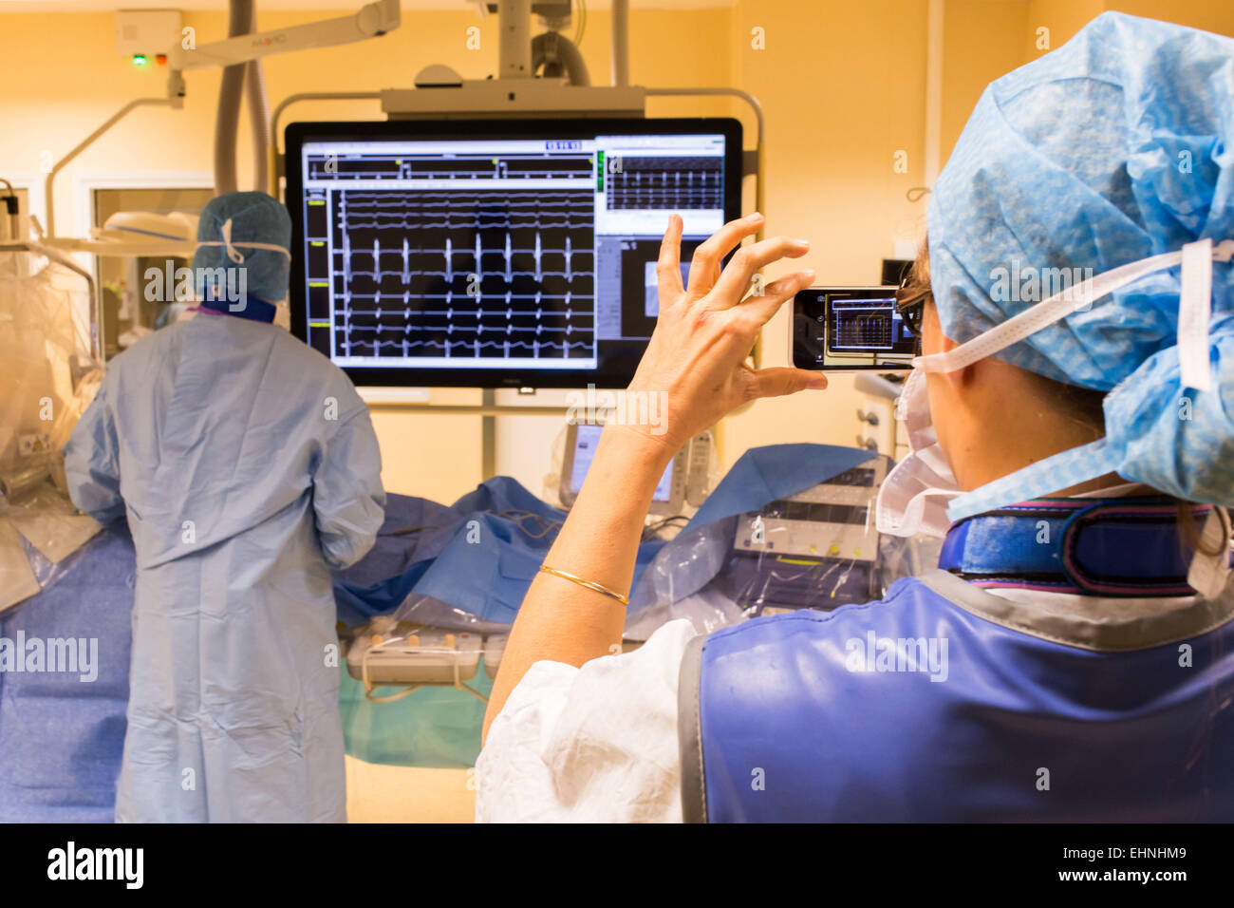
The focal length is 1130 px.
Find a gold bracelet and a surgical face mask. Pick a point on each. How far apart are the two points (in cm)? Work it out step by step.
Gold bracelet: at (587, 583), depth ≈ 70.3 cm
Surgical face mask: at (917, 472), depth ≈ 84.1 cm
Offset across the image ≈ 25.2 cm
Depth offset = 84.1 - 70.3 = 13.8 cm
Distance = sqrt(offset across the image^2 + depth offset^2) = sqrt(25.2^2 + 13.8^2) = 28.7 cm
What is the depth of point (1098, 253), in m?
0.600
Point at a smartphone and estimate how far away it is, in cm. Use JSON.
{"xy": [850, 330], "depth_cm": 88.5}
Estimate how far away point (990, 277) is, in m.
0.619
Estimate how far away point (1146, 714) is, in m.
0.586
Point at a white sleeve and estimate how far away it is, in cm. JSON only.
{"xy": [588, 742], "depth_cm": 62.1}
